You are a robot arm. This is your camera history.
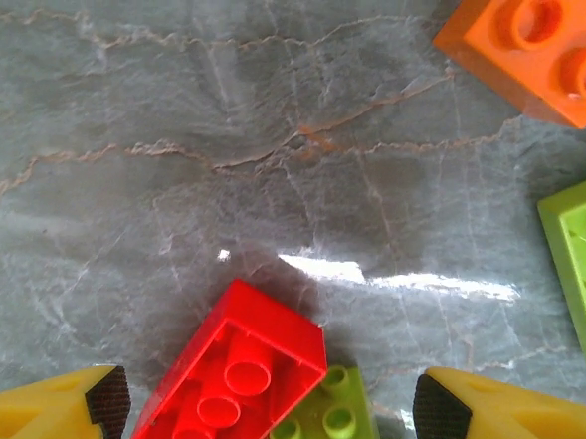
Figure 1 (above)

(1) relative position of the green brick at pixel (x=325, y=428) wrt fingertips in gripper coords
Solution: Estimate: 1.5 cm to the right, 2.1 cm down and 0.5 cm forward.
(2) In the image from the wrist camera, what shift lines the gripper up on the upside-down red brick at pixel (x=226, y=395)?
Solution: Translate 1.2 cm to the left and 1.5 cm down.
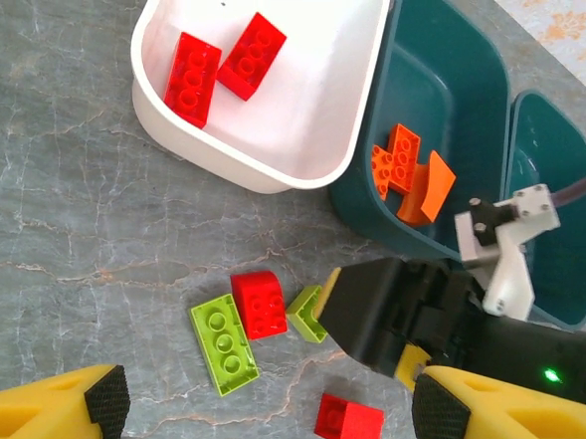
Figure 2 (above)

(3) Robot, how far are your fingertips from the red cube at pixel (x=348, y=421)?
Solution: About 22.6 cm straight-line.
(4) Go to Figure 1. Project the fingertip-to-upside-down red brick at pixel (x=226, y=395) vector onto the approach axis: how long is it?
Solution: Roughly 1.0 cm ahead of the tips.
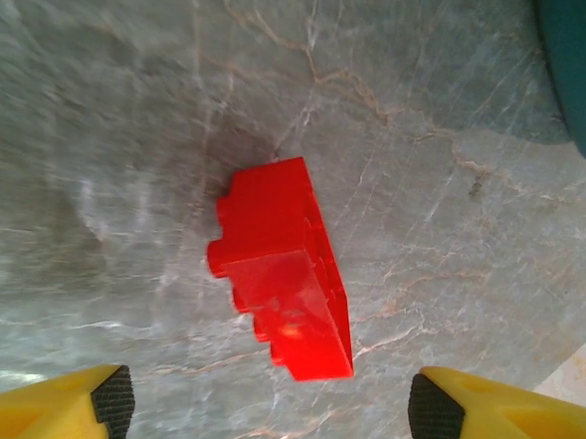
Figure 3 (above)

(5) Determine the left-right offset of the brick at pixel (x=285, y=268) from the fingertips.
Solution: 0.3 cm to the right to line up with the brick at pixel (x=285, y=268).
